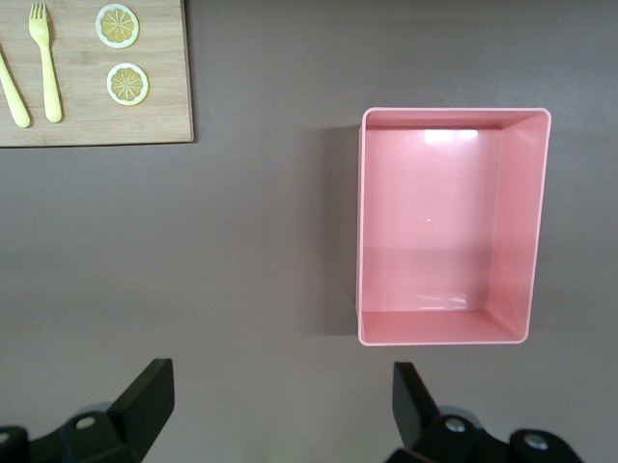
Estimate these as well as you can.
Looking at the spot at (x=342, y=95) and the spot at (x=591, y=420), the camera sits closer to the spot at (x=342, y=95).
The distance between the lens and the spot at (x=271, y=298) is 24.2 inches.
The spot at (x=386, y=56) sits 21.7 inches from the camera.
A straight line from the spot at (x=386, y=56) to the spot at (x=342, y=95) would be 3.4 inches long.
The spot at (x=94, y=275) has a depth from the camera of 23.8 inches.
The distance between the lens and the spot at (x=603, y=289) is 24.3 inches.
Relative to the camera, the spot at (x=580, y=338) sits at a depth of 24.9 inches.
